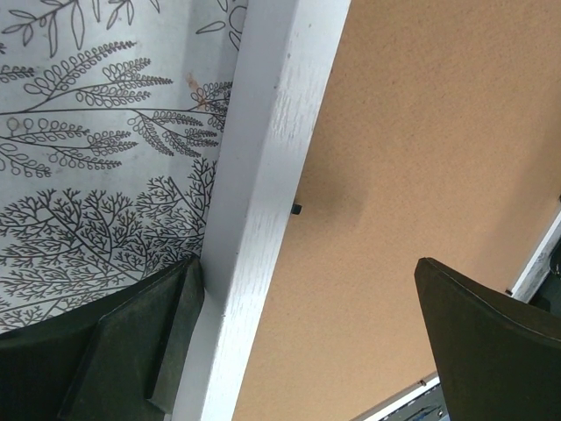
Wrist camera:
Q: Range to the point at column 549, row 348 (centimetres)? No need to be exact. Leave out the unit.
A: 6
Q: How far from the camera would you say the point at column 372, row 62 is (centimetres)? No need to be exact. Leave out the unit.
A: 13
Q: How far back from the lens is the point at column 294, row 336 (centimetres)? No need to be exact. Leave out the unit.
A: 19
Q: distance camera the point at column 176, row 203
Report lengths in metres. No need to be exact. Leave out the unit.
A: 0.14
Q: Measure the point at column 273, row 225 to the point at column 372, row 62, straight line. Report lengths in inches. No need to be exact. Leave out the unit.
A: 3
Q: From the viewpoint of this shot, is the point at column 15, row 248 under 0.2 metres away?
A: Yes.
